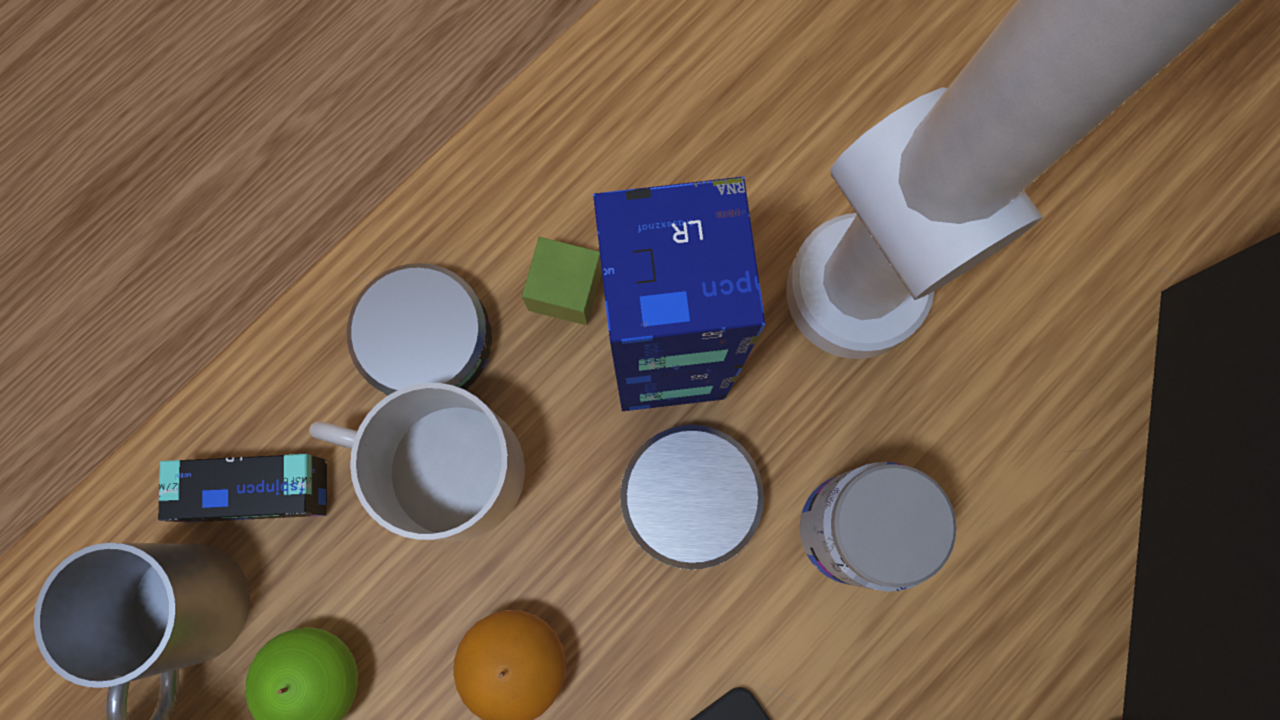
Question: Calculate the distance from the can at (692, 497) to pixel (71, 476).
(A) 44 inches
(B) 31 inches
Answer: A

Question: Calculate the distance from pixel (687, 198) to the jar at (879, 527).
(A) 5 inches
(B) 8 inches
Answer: B

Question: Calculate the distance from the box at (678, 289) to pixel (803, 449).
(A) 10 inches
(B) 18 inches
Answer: A

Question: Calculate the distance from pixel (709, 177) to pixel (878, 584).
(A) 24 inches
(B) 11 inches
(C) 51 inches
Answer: B

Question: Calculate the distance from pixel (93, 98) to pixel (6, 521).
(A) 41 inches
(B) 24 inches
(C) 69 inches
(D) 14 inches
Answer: B

